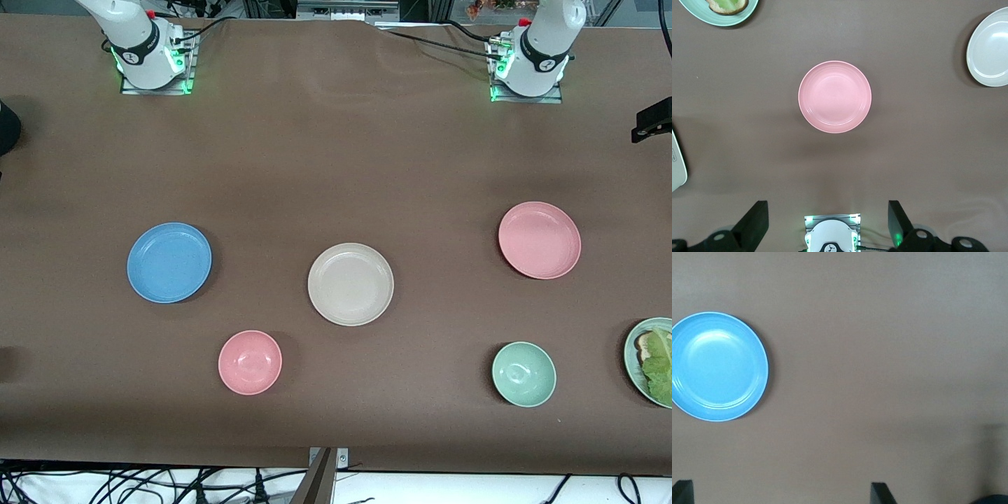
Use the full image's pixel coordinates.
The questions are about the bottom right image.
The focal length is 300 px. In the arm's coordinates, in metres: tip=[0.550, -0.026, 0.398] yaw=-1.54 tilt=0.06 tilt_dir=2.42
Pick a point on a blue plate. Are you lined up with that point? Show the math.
Blue plate: pixel (713, 367)
Where the gripper would land: (805, 377)
Offset right in the image ≈ -0.170 m
Offset up in the image ≈ 0.020 m
Image right, in the arm's axes = (cos(yaw), sin(yaw)) = (cos(-1.54), sin(-1.54)) = (0.031, -1.000)
Image up, in the arm's axes = (-sin(yaw), cos(yaw)) = (1.000, 0.031)
Move = offset right × image right + offset up × image up = -0.170 × (0.031, -1.000) + 0.020 × (1.000, 0.031) = (0.015, 0.171) m
Goal = tip + move = (0.550, -0.026) + (0.015, 0.171) = (0.565, 0.145) m
Length of the move = √(0.015² + 0.171²) = 0.172 m
Lined up (within 0.02 m)? 0.172 ≥ 0.02, so no
